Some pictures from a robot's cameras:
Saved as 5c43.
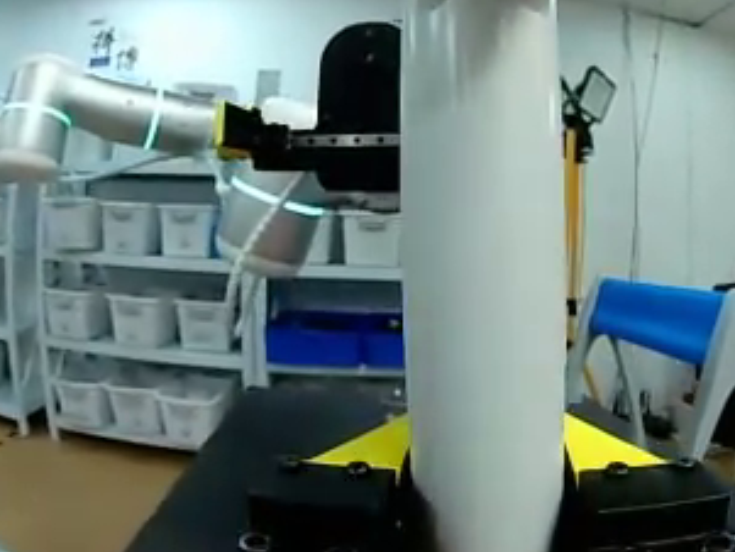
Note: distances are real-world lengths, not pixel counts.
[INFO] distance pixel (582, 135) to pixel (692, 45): 155 centimeters
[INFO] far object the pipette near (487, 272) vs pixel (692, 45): pixel (692, 45)
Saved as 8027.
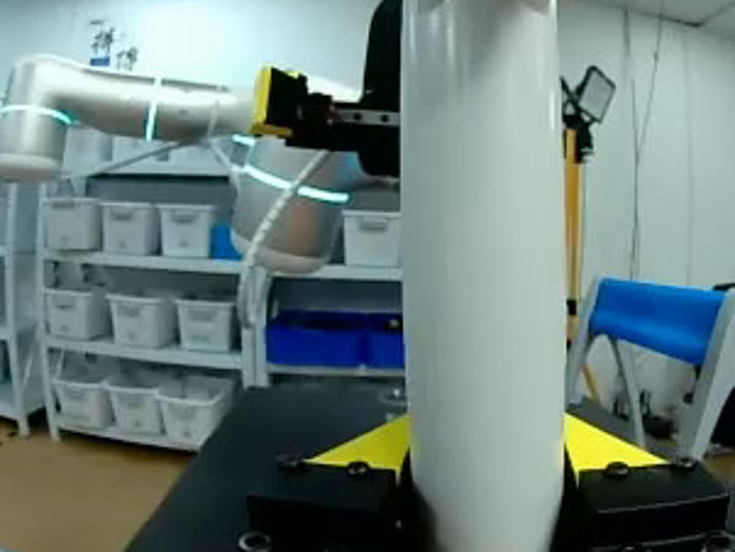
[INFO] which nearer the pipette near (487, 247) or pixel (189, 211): the pipette near (487, 247)
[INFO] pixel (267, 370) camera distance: 223 centimeters
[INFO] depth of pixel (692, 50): 264 centimeters
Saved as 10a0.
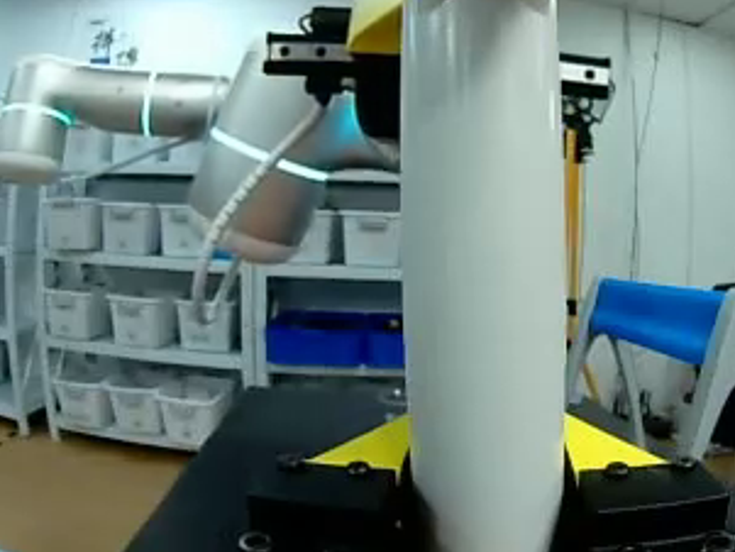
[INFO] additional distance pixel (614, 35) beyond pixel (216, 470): 200 centimeters
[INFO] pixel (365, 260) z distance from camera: 225 centimeters
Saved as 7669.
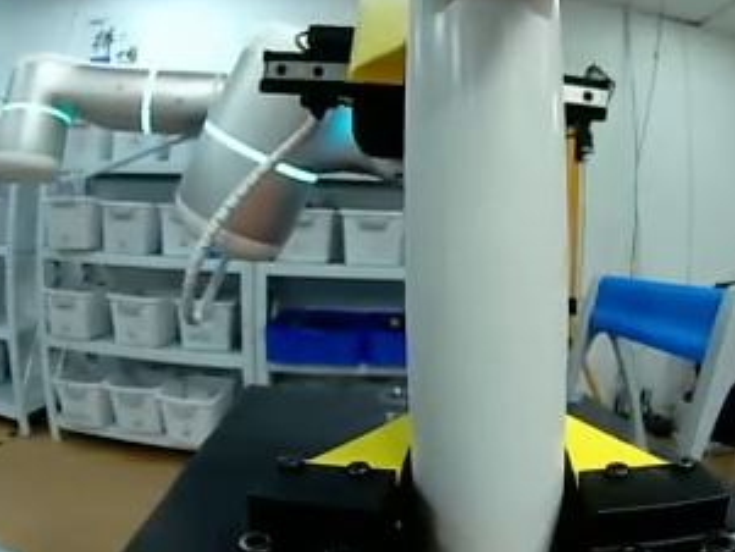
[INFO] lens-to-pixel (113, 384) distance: 229 centimeters
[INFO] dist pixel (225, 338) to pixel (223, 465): 171 centimeters
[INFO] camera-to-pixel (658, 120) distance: 268 centimeters
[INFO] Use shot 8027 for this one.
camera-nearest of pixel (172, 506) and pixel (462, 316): pixel (462, 316)
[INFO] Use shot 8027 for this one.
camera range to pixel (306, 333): 217 centimeters
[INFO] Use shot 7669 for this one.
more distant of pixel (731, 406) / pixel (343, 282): pixel (343, 282)
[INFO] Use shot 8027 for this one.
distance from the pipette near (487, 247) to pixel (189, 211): 234 centimeters
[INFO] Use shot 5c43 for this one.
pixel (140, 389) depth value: 224 centimeters
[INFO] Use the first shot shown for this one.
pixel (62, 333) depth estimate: 224 centimeters
